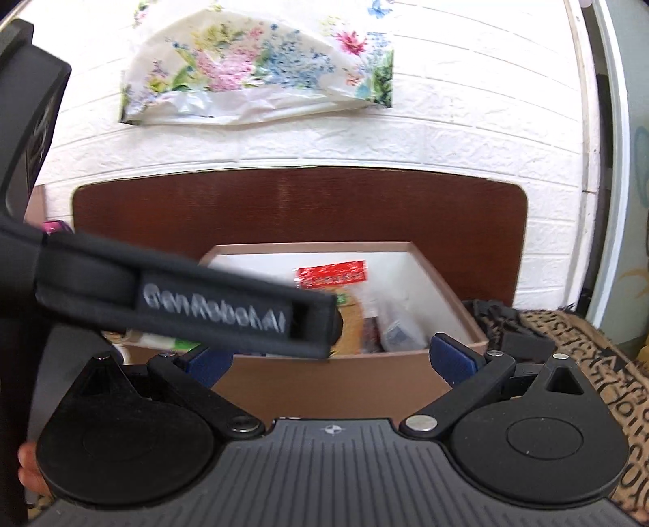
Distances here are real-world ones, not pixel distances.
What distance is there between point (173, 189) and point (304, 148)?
0.221 m

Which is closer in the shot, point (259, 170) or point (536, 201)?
point (259, 170)

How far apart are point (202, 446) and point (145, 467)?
0.042 ft

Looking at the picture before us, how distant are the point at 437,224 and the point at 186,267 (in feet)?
1.443

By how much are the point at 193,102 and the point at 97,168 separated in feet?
0.787

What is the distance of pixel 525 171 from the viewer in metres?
0.475

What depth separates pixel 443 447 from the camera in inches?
1.92

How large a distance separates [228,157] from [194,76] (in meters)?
0.154

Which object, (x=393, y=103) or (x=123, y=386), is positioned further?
(x=393, y=103)

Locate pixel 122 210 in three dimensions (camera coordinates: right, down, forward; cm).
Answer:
(-37.4, -9.2, 44.1)

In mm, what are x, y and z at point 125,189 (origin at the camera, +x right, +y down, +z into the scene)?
(-365, -127, 431)

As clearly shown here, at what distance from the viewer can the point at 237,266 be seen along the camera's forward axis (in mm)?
453

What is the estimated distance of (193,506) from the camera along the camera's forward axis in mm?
32

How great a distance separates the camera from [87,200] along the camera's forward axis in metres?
0.433

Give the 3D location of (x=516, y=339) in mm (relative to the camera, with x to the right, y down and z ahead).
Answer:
(239, 101, 336)

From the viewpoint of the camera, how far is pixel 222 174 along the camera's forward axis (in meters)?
0.431

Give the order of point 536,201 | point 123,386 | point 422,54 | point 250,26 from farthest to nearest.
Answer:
point 536,201 > point 422,54 > point 250,26 > point 123,386

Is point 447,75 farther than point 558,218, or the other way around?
point 558,218

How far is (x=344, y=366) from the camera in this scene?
205 millimetres

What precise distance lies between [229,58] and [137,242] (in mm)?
344

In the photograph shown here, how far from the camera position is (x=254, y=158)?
17.77 inches

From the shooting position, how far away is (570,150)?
18.21 inches

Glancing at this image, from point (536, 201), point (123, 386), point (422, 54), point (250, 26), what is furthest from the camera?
point (536, 201)
